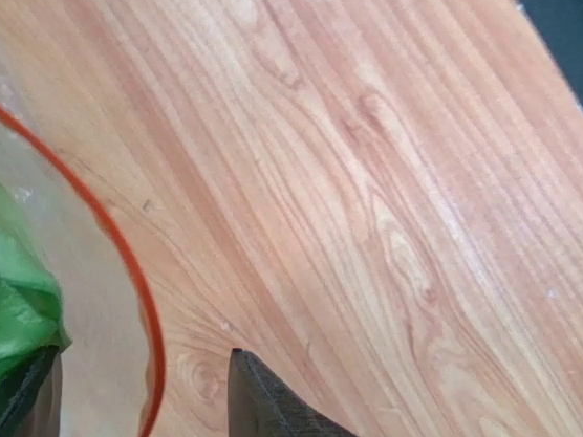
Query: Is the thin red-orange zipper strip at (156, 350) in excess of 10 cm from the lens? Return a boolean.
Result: true
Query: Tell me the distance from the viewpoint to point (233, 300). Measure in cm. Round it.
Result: 27 cm
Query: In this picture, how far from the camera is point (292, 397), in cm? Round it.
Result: 11 cm
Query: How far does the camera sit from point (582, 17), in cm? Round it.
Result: 26 cm
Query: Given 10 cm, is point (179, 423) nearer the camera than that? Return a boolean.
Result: false
